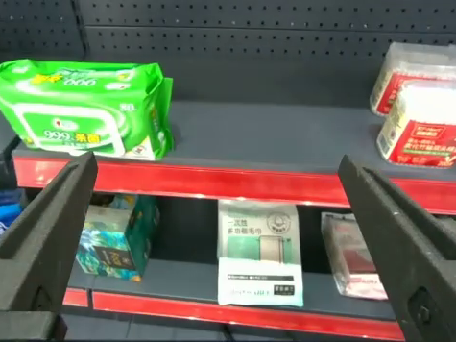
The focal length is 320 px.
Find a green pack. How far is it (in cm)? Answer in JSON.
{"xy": [77, 109], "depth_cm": 32.4}
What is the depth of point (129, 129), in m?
0.339
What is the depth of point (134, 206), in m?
0.604
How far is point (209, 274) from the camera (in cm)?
70.1
